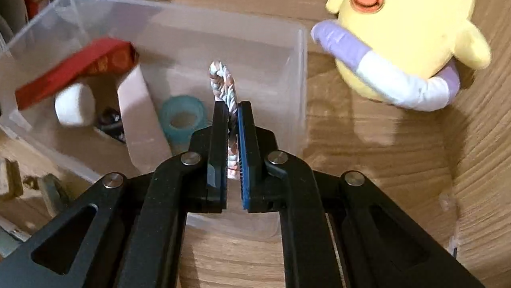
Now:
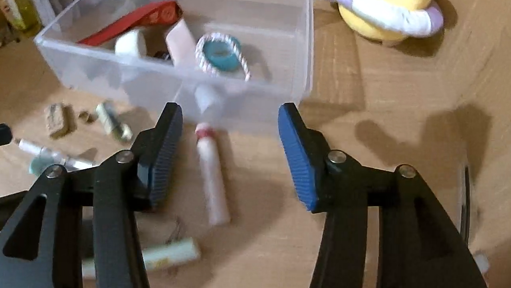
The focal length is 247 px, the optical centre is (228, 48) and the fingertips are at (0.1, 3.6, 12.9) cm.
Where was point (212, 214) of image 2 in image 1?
out of view
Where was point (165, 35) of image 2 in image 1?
[116, 86]
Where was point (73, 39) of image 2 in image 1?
[14, 84]
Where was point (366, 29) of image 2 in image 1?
[367, 92]
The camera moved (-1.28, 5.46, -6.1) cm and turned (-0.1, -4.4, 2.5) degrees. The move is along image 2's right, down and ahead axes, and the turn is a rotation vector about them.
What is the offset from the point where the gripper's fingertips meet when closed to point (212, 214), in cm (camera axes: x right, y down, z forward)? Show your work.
In image 1: out of view, so can't triangulate
Depth by eye: about 14.2 cm
Right of the camera: about -1.1 cm
Down from the camera: about 11.4 cm
From the fingertips = (right, down, depth) - fingertips = (-1.1, 11.4, 14.2) - (0.1, 3.6, 12.9) = (-1.2, 7.8, 1.3) cm
Between the fingers? no
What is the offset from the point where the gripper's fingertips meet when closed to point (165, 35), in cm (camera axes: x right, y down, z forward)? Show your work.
In image 1: (116, 86)
Lens distortion: small
Without the rotation = (116, 86) rotated by (0.1, 4.4, -2.5) degrees = (140, 89)
Disparity in y = 89 - 35 = 54 px
Pixels from centre = 89 - 48 = 41 px
Depth = (focal length * move down - pixels from centre * move ahead) / disparity = (247 * 5.46 - 41 * (-6.1)) / 54 = (1348.62 - (-250.1)) / 54 = 1598.72 / 54 = 29.6 cm
Right of the camera: about -7.8 cm
Down from the camera: about -1.6 cm
From the fingertips = (right, down, depth) - fingertips = (-7.8, -1.6, 29.6) - (0.1, 3.6, 12.9) = (-7.9, -5.2, 16.7) cm
Between the fingers? no
